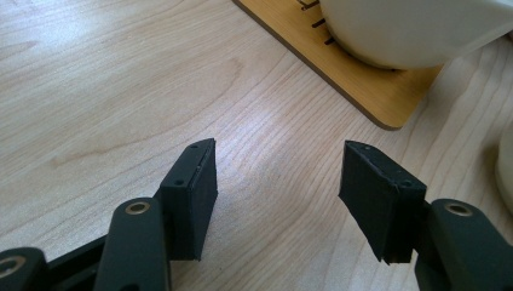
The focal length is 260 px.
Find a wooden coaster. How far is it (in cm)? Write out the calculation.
Pixel: (385, 92)
Edges: (248, 14), (419, 101)
Apparent size = √((419 - 248)² + (101 - 14)²) = 192 px
Physical size ≈ 12.2 cm
Distance from the camera = focal length × physical size / apparent size = 260 × 12.2 / 192 = 16.5 cm
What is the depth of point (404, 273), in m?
0.113
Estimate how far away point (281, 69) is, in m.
0.151
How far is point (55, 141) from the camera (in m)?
0.100
